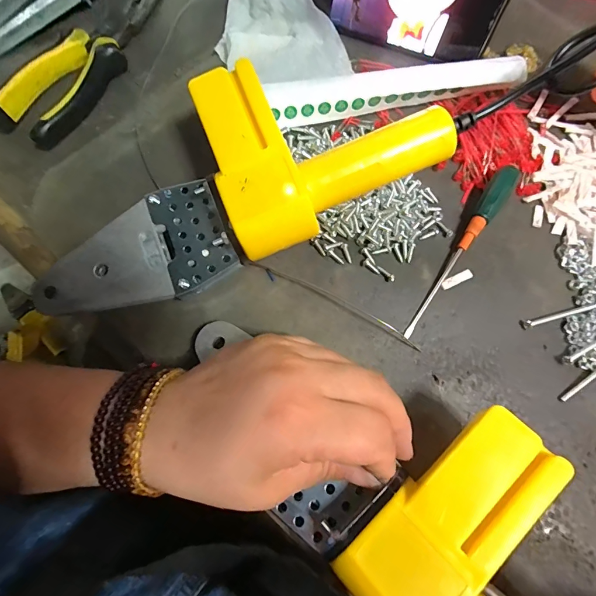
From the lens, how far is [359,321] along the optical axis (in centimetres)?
25.0

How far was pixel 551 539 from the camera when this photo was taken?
0.206 metres

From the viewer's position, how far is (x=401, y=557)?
162 millimetres

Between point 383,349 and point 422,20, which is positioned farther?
point 422,20

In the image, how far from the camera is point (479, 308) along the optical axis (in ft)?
0.830

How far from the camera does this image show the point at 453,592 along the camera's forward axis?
6.04 inches

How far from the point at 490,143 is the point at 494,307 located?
0.128 metres

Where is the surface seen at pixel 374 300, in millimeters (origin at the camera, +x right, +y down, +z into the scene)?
(52, 2, 252)

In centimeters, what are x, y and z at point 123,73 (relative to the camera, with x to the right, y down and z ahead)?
(-14.2, -18.2, 29.8)

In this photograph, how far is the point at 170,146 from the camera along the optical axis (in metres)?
0.280

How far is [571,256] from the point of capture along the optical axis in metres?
0.265

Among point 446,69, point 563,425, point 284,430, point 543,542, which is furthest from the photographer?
point 446,69

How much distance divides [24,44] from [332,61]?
0.251 m

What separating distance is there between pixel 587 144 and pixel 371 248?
0.199m

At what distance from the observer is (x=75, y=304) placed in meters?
0.233

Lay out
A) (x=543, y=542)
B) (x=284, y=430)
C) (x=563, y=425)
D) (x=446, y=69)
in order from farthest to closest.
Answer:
(x=446, y=69) > (x=563, y=425) > (x=543, y=542) > (x=284, y=430)

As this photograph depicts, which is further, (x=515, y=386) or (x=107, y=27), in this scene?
(x=107, y=27)

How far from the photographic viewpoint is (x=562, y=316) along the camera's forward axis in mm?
252

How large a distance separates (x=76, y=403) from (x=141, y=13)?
0.326 meters

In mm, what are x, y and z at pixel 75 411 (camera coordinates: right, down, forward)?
(-105, 54, 173)

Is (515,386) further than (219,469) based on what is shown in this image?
Yes

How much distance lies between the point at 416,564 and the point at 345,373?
0.087 m

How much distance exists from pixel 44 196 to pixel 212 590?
0.270 m
